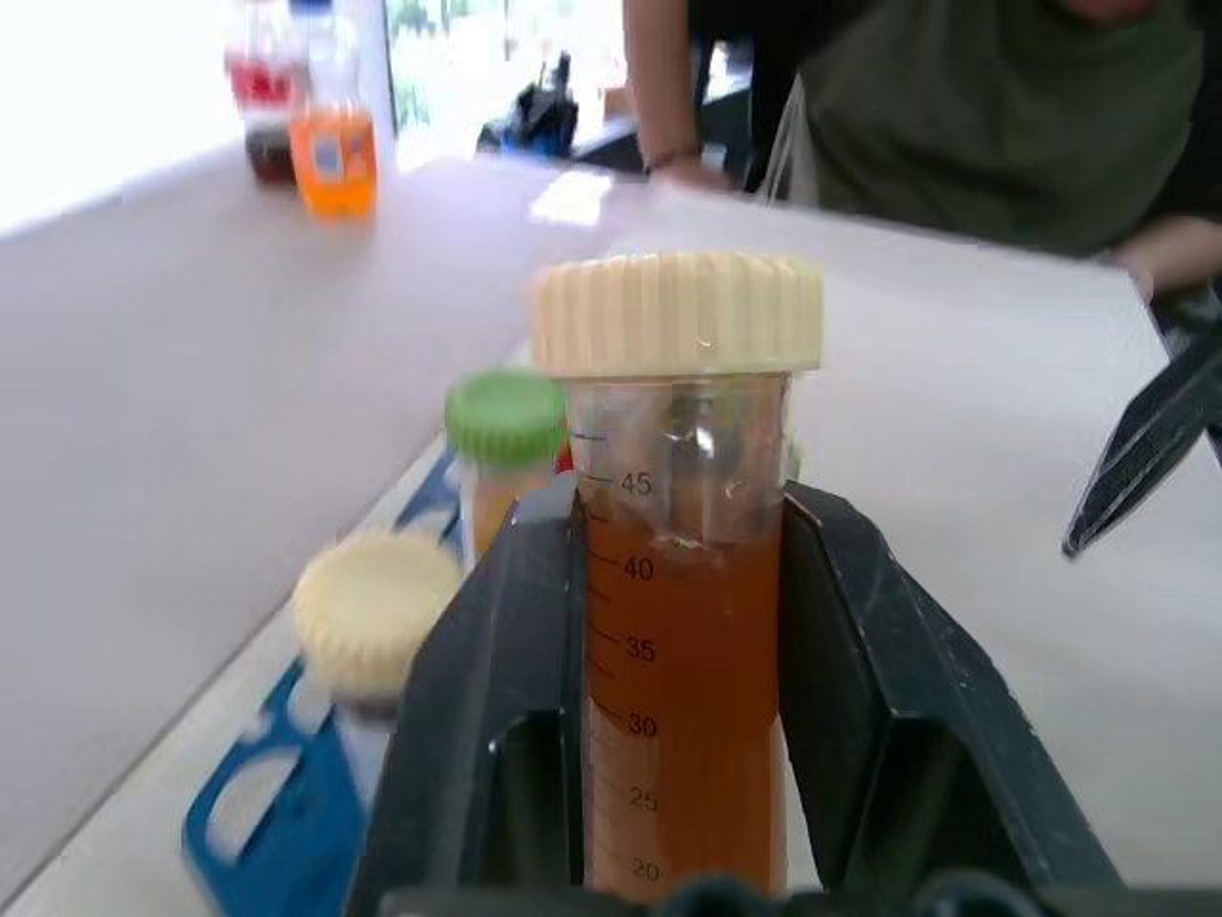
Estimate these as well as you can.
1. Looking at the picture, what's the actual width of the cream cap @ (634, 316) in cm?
1.1 centimeters
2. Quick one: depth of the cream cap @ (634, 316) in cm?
7.3 centimeters.
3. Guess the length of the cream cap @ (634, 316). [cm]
3.1 centimeters end to end.
